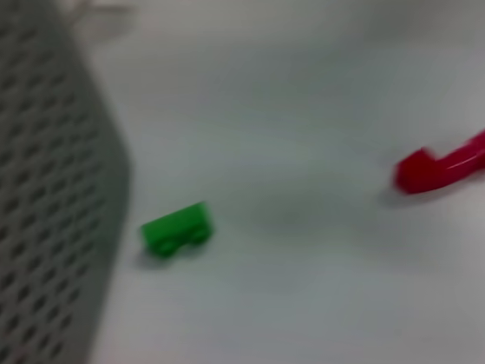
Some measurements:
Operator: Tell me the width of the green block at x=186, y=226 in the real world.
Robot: 0.6 inches
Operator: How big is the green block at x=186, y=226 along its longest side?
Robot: 1.2 inches
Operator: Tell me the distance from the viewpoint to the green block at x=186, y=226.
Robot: 9.3 inches
